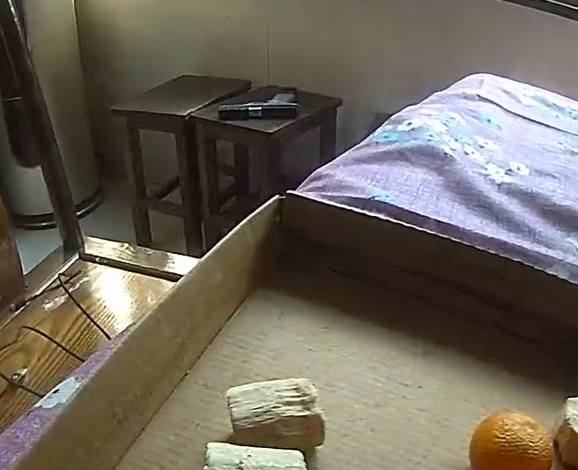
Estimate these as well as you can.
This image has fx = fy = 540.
Which one is more distant from the lens: the surface at (506, 59) or the surface at (458, 406)?
The surface at (506, 59)
Which one is more distant from the lens: the surface at (341, 18) or the surface at (399, 400)?
The surface at (341, 18)
Compute the depth of the surface at (270, 140) in camera coordinates.
1.31 m
Compute the norm of the vector from the surface at (506, 59) to the surface at (458, 406).
1.27 m
Say whether the surface at (341, 48) is located less than 0.8 m from the camera that shot this. Write 1 for yes and 0 for no.
0
Estimate depth: the surface at (448, 80).
1.37 m
